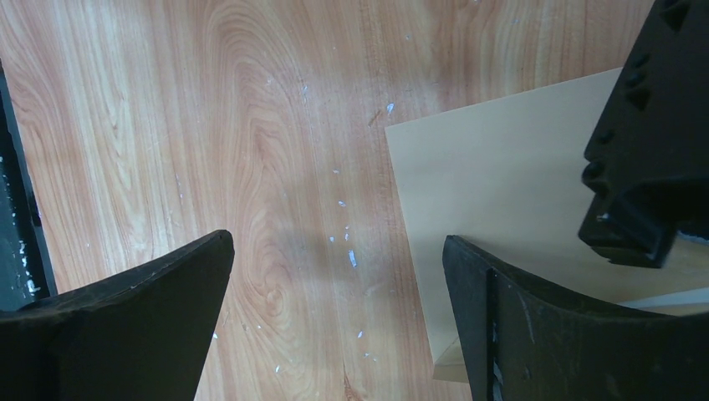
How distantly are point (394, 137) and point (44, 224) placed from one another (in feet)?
0.77

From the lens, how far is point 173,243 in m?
0.20

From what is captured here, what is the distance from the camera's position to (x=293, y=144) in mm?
168

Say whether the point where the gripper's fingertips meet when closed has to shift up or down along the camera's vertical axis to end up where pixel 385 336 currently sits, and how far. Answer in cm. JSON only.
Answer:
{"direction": "down", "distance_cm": 4.7}

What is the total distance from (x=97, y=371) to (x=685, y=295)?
7.19 inches

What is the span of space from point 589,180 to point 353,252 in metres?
0.12

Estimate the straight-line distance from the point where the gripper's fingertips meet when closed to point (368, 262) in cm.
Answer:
2.5

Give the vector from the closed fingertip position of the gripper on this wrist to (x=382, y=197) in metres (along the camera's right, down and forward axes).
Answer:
(0.020, -0.018, 0.010)

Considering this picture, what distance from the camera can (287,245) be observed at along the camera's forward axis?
0.18 metres

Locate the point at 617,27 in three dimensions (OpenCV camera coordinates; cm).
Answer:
(9.3, -5.9, 12.4)

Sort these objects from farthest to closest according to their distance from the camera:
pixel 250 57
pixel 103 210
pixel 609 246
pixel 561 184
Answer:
pixel 103 210 → pixel 250 57 → pixel 561 184 → pixel 609 246

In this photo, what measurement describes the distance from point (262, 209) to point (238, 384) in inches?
4.15

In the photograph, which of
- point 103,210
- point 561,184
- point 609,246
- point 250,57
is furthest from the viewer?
point 103,210

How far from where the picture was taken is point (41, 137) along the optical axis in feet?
0.72

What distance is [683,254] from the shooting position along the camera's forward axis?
128 millimetres

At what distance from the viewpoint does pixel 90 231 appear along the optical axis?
219 mm

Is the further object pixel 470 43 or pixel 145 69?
pixel 145 69

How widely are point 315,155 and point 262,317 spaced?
9.1 cm

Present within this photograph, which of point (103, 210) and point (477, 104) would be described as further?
point (103, 210)

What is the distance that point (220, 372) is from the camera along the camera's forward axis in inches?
8.10

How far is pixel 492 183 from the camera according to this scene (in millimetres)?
144

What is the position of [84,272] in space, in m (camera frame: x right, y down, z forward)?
(-0.170, 0.047, 0.227)

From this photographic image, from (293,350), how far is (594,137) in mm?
168

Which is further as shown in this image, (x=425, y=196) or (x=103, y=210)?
(x=103, y=210)

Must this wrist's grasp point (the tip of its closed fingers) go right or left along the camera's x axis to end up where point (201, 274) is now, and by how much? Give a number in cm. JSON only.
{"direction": "left", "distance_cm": 4.4}

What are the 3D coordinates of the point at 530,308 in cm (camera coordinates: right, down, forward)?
(3.8, 2.4, 7.6)

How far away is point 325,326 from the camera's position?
17.9 centimetres
